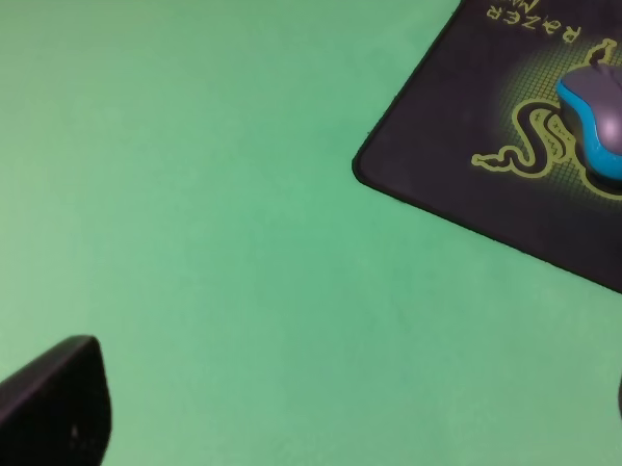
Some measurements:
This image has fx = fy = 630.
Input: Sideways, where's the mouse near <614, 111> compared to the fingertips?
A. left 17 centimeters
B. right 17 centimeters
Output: B.
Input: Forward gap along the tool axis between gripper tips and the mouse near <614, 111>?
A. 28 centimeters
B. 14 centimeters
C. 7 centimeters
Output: A.
